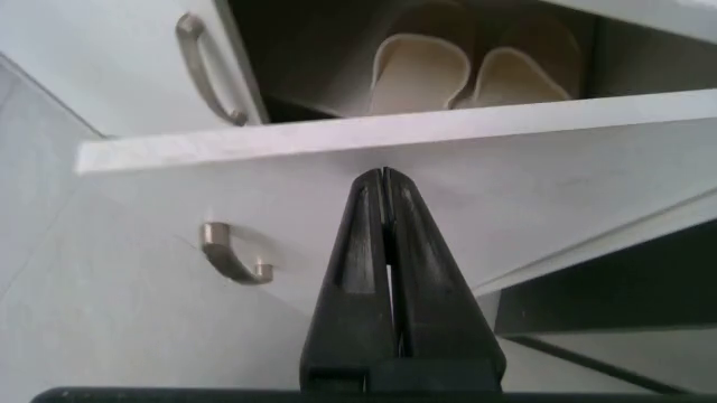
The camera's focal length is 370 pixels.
What's the depth of the point at (664, 324) in this frame (cm)? Number only.
40.7
What's the distance to the beige slippers at (420, 62) from the camera position (cm)? Number only.
35.1
depth of the point at (453, 63)
Give it in cm. Number only.
34.3
does the camera sit more than 20 centimetres from the point at (447, 65)
Yes.
How far away from the viewer does the point at (305, 101) sit (cm)? Number only.
35.8
Estimate how far the point at (325, 104) lies from the beige slippers at (420, 62) in the physical scene. Give it in cm. Number only.
10.0
how far away is the point at (325, 104) from the camera in this shot
Give it in cm. Number only.
35.8
Distance of the point at (643, 326) from the lens (cm)? Number only.
43.5
